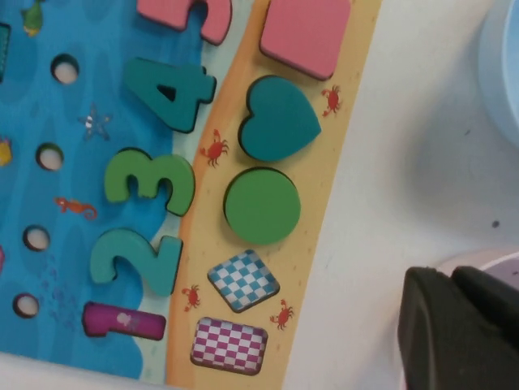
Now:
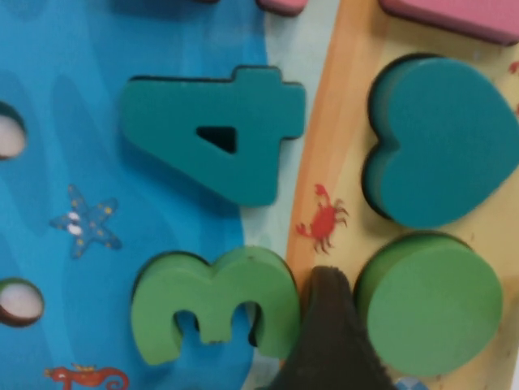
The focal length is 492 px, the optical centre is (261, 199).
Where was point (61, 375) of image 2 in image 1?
[61, 202]
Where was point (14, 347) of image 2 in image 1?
[42, 181]
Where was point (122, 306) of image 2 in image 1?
[102, 172]
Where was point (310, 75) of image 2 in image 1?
[220, 75]
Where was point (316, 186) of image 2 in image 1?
[214, 130]
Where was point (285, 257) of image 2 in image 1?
[192, 164]
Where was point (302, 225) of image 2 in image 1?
[203, 149]
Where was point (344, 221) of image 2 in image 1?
[226, 151]
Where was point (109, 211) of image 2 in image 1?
[107, 120]
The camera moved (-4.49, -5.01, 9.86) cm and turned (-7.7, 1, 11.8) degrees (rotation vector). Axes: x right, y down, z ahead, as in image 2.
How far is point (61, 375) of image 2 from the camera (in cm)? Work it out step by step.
In image 1: (61, 202)
Lens distortion: small
Without the rotation = (61, 202) rotated by (7.7, -1, -11.8) degrees = (49, 178)
Disparity in y = 178 - 375 = -197 px
Pixels from centre = 178 - 199 = -21 px
Depth = (focal length * move down - pixels from centre * move ahead) / disparity = (492 * (-5.01) - (-21) * 9.86) / (-197) = (-2464.92 - (-207.06)) / (-197) = -2257.86 / (-197) = 11.5 cm
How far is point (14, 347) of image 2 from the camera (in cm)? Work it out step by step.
In image 1: (42, 181)
Lens distortion: small
Without the rotation = (42, 181) rotated by (7.7, -1, -11.8) degrees = (24, 161)
Disparity in y = 161 - 347 = -186 px
Pixels from centre = 161 - 199 = -38 px
Depth = (focal length * move down - pixels from centre * move ahead) / disparity = (492 * (-5.01) - (-38) * 9.86) / (-186) = (-2464.92 - (-374.68)) / (-186) = -2090.24 / (-186) = 11.2 cm
